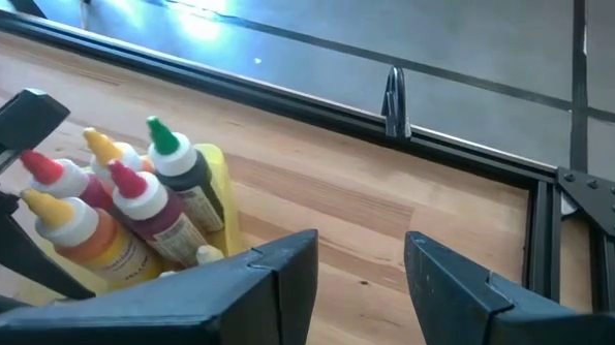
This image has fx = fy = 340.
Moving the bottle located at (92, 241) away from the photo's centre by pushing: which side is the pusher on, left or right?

right

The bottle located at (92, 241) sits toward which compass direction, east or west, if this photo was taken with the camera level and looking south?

east

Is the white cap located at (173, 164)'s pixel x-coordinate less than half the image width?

yes

